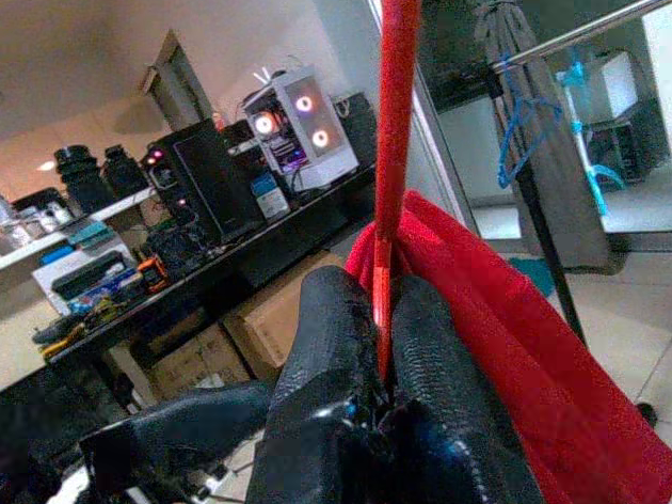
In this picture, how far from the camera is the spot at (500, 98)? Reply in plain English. From the lens, the spot at (500, 98) is about 77.7 cm away.
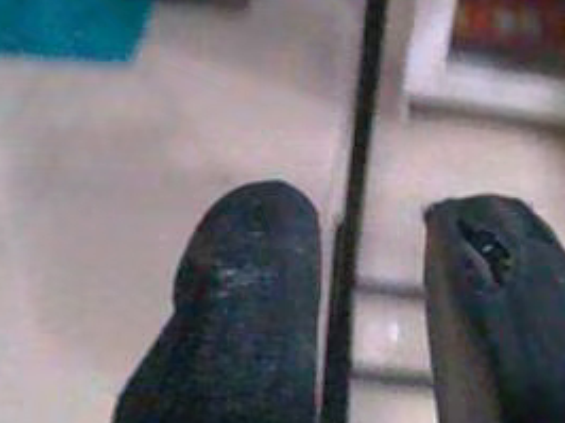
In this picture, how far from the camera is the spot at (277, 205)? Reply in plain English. From the lens, the spot at (277, 205) is about 8.6 cm away.
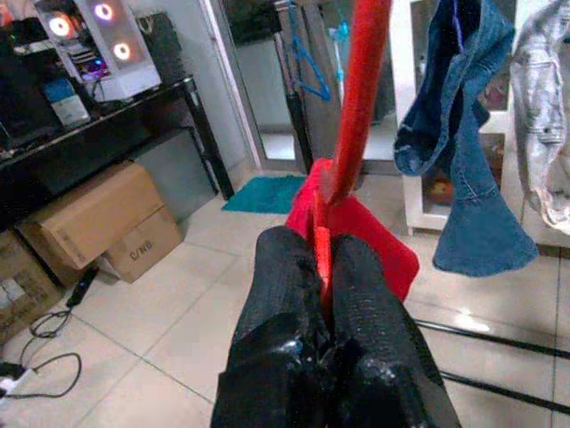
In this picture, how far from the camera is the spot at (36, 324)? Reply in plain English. From the lens, the spot at (36, 324) is about 147.3 cm away.
